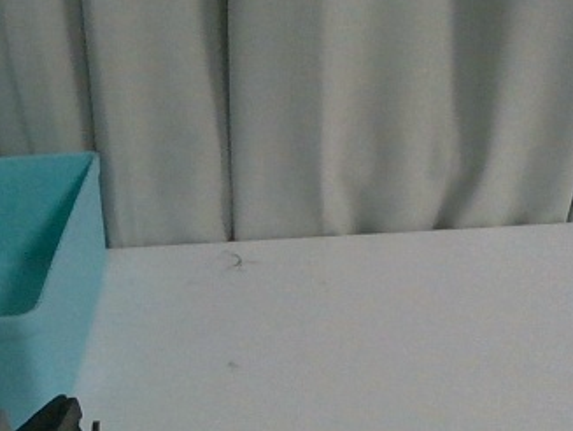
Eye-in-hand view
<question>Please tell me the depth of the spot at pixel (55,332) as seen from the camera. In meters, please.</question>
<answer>0.429</answer>
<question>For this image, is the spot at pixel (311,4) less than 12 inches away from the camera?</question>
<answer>Nope.</answer>
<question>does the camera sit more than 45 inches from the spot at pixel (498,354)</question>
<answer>Nope.</answer>
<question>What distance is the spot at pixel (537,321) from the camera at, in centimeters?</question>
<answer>54.3</answer>
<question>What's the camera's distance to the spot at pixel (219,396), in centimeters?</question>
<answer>47.8</answer>
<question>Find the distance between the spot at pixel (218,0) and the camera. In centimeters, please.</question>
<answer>55.6</answer>
